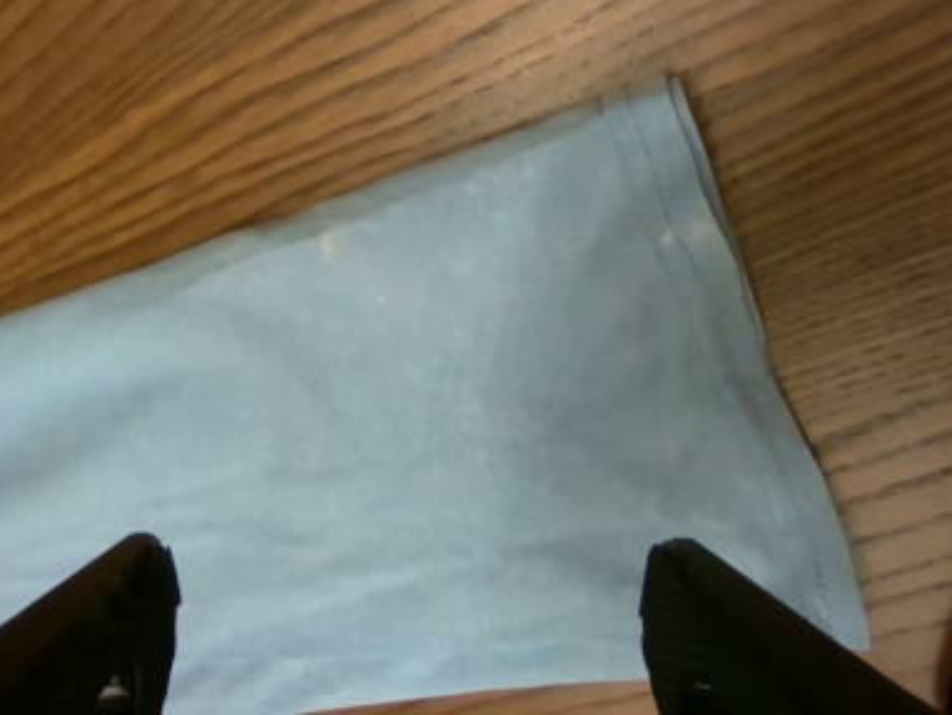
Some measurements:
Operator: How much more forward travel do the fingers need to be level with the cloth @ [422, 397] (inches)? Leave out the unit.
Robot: 5.3
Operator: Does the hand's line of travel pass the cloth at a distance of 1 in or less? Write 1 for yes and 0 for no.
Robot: 0
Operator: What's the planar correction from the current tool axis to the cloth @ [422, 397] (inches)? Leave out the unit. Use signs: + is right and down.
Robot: [0.2, 2.4]
